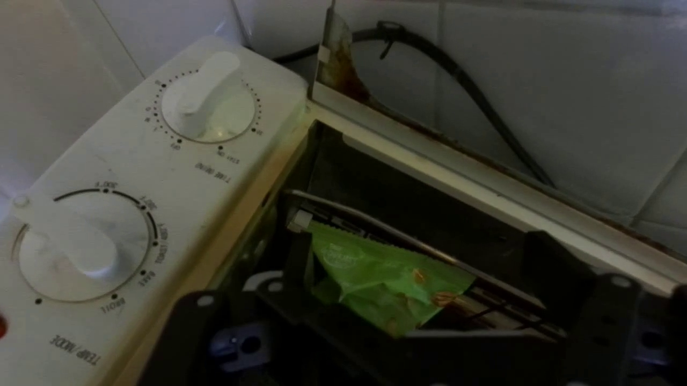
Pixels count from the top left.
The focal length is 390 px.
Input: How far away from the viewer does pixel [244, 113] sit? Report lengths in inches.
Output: 7.1 inches
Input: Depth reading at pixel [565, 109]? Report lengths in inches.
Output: 6.9 inches
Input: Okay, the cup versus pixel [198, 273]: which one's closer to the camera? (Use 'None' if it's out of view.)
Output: None
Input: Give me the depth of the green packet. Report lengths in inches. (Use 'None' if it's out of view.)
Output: 7.9 inches
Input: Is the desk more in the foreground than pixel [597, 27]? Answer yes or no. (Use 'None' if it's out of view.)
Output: None
